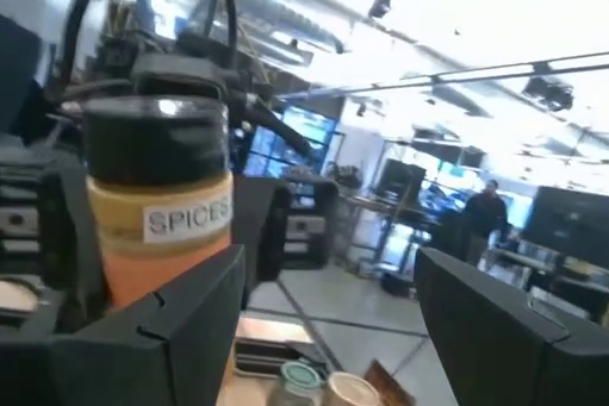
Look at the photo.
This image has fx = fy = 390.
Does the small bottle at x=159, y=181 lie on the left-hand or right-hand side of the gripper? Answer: Left.
